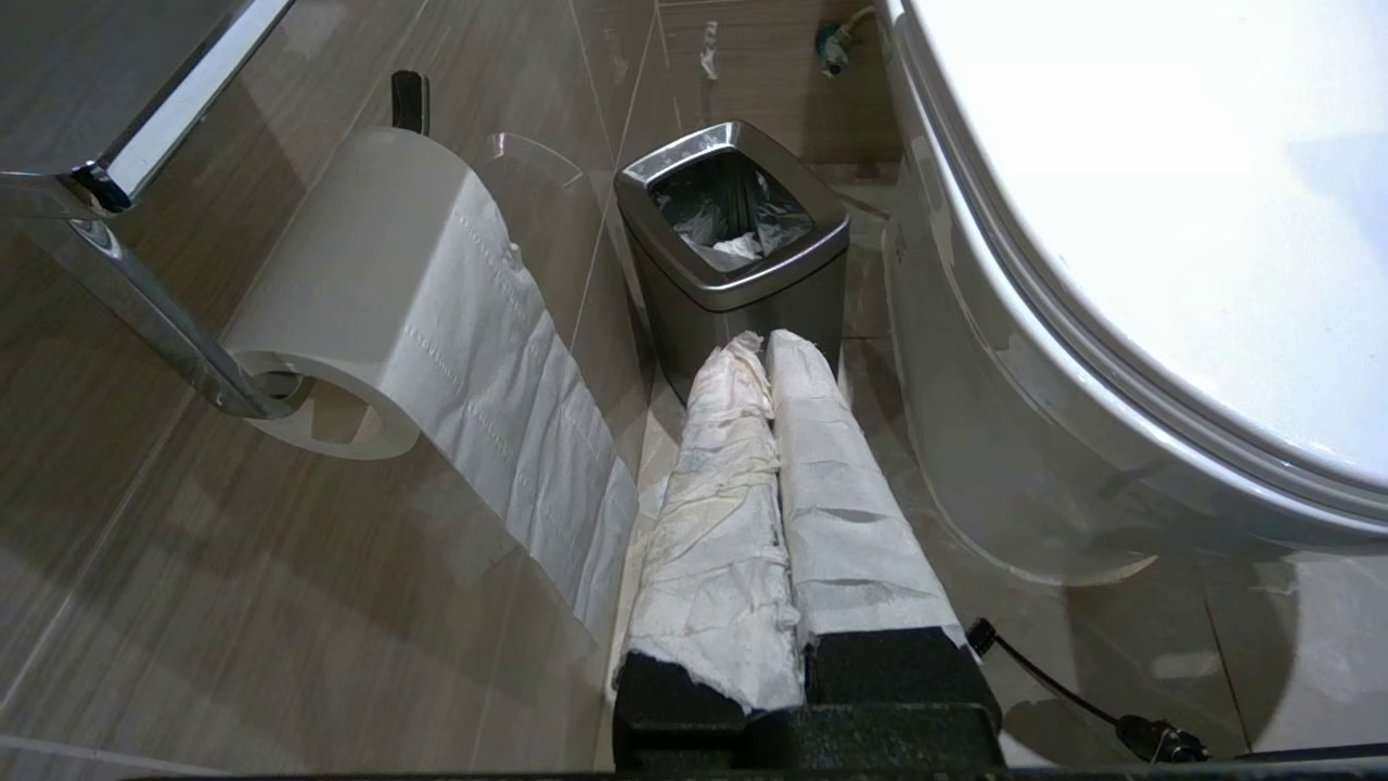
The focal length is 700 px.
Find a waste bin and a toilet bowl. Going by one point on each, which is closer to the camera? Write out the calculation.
Waste bin: at (734, 218), depth ≈ 86.1 cm
Toilet bowl: at (1134, 240), depth ≈ 39.3 cm
Depths: 39.3 < 86.1
Closer: toilet bowl
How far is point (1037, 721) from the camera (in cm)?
68.2
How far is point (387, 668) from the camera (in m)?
0.372
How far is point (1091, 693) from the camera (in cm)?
68.9
